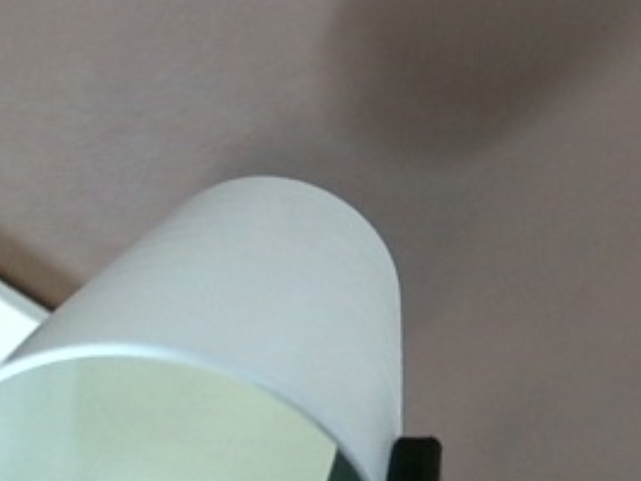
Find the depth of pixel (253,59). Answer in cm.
approx. 25.8 cm
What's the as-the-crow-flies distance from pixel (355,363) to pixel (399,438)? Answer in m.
approx. 0.017 m
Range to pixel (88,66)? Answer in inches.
approx. 10.6 in
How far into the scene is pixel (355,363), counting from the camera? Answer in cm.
approx. 15.4 cm
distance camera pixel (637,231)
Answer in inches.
approx. 10.3 in
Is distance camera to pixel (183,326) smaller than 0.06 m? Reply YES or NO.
NO
